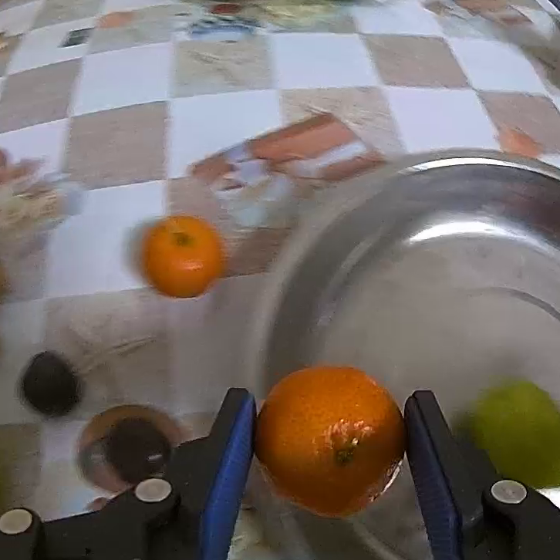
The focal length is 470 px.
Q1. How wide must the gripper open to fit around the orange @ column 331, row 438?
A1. ~0.04 metres

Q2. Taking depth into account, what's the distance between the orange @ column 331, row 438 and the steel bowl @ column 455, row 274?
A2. ~0.14 metres

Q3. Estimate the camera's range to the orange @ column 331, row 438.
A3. ~0.10 metres

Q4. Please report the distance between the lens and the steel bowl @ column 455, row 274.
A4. ~0.23 metres

